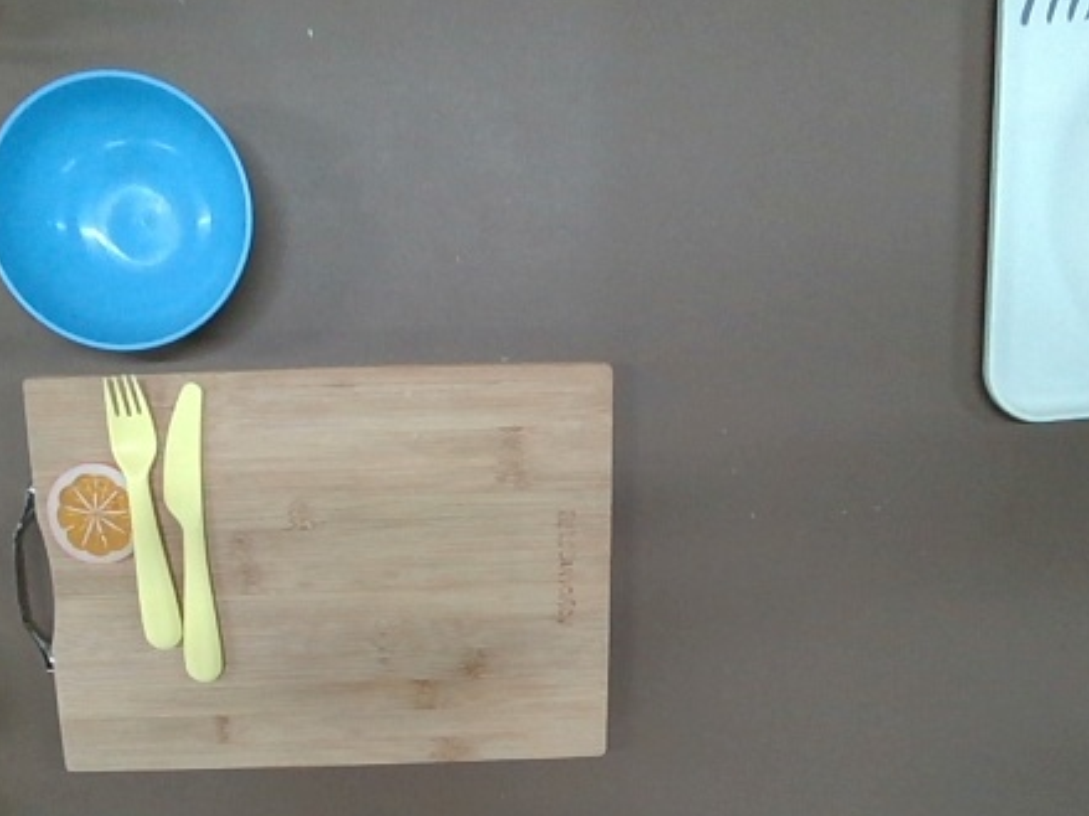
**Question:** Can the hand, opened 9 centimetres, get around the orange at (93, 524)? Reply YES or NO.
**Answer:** YES

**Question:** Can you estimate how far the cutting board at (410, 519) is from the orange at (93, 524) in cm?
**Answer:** 18.0 centimetres

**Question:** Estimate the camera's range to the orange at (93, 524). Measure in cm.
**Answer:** 54.5 centimetres

